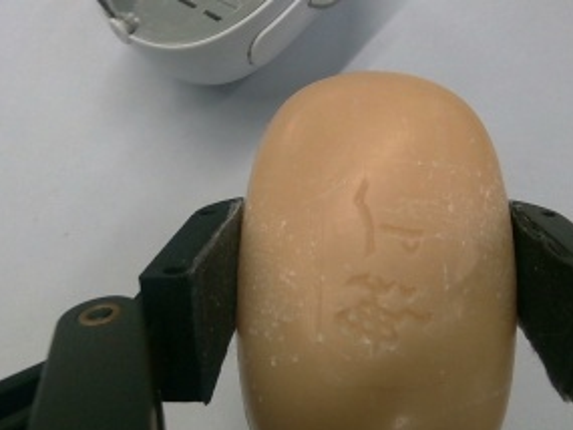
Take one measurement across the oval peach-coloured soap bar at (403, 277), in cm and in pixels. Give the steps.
Actual span ≈ 5.7 cm
Opposite edges: (240, 277), (513, 277)
Span in the image = 513 - 240 = 273 px
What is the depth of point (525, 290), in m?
0.094
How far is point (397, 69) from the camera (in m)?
0.212
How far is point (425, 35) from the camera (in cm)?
21.7
